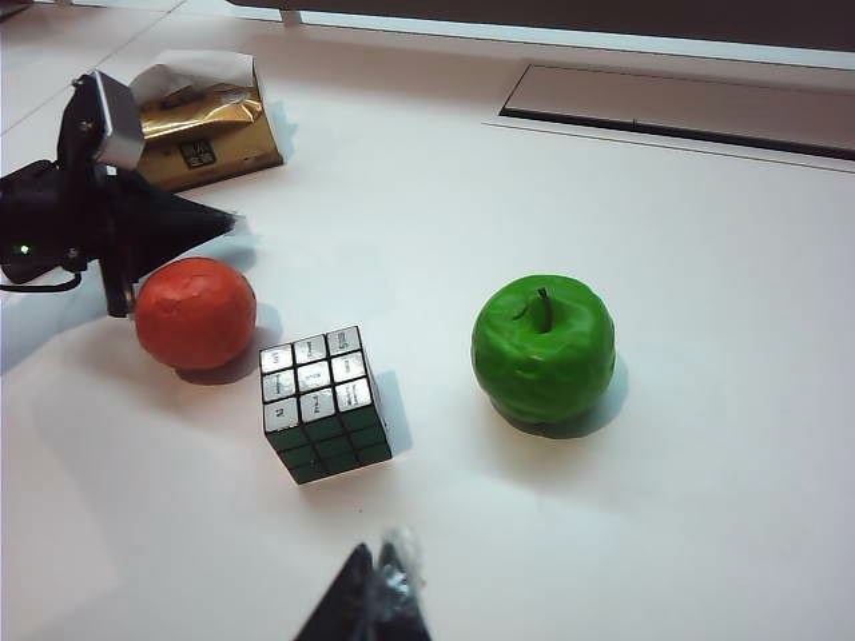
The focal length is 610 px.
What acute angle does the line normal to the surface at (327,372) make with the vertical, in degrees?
1
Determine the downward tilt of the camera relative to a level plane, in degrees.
50
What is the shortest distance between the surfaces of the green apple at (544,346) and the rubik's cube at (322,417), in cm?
5
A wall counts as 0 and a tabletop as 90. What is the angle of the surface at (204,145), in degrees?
2
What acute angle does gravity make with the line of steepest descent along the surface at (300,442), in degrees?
2
